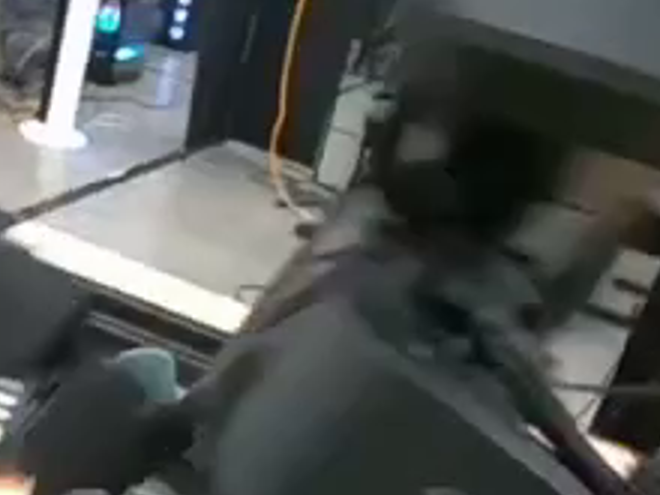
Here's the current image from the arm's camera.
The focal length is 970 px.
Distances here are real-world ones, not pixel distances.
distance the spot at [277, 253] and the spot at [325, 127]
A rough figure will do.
Looks like 1.0 m.
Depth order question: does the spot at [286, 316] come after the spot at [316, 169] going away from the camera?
No
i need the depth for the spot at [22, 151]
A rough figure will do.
Around 3.9 m.
